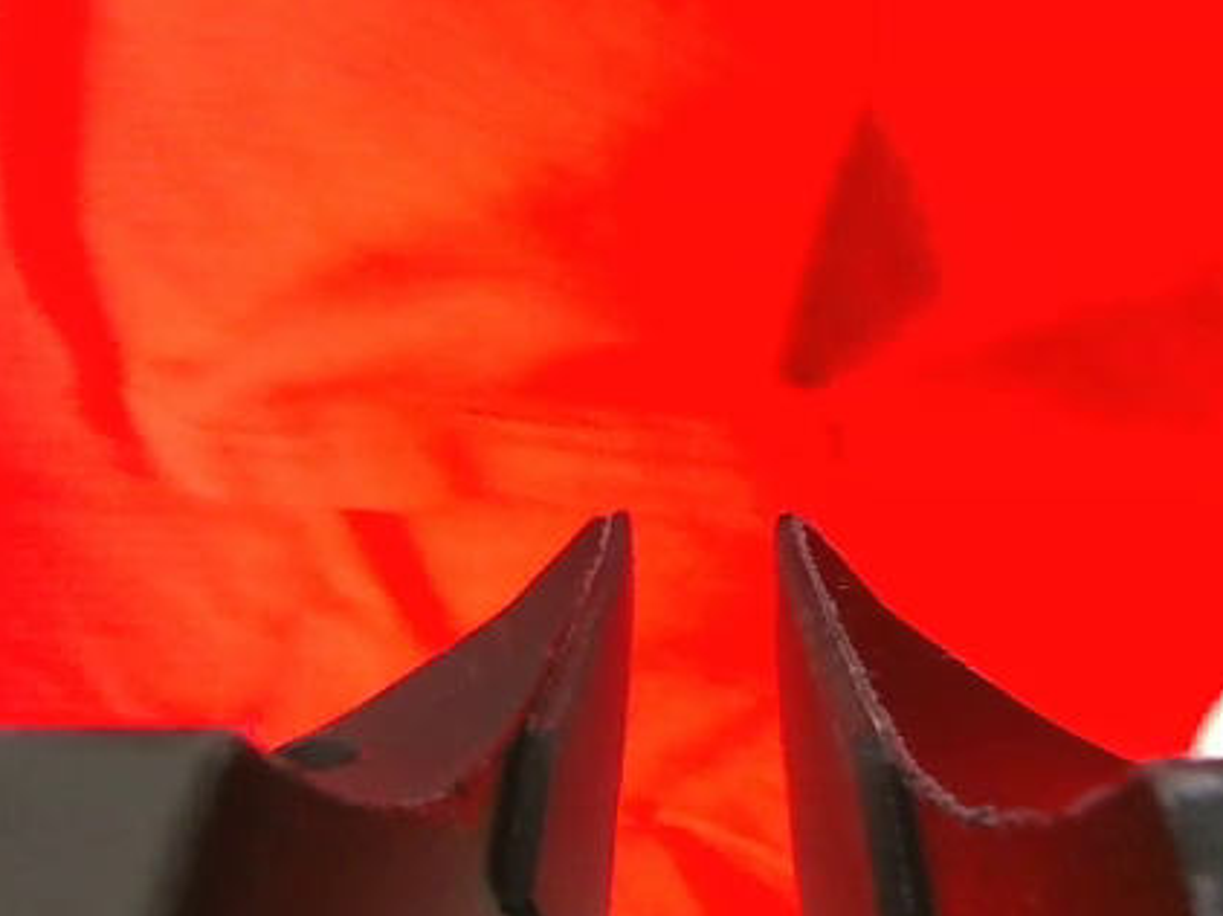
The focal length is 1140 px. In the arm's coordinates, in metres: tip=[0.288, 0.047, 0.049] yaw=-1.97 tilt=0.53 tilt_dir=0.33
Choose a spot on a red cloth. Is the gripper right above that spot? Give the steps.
Red cloth: pixel (317, 111)
Spot straight below the gripper: (780, 426)
Gap right in the image ≈ -0.078 m
Gap up in the image ≈ 0.042 m
Image right, in the arm's axes = (cos(yaw), sin(yaw)) = (cos(-1.97), sin(-1.97)) = (-0.389, -0.921)
Image up, in the arm's axes = (-sin(yaw), cos(yaw)) = (0.921, -0.389)
Move = gap right × image right + gap up × image up = -0.078 × (-0.389, -0.921) + 0.042 × (0.921, -0.389) = (0.069, 0.055) m
Target = tip + move = (0.288, 0.047) + (0.069, 0.055) = (0.357, 0.102) m
Distance to move = √(0.069² + 0.055²) = 0.088 m
Lined up (within 0.02 m)? 0.088 ≥ 0.02, so no
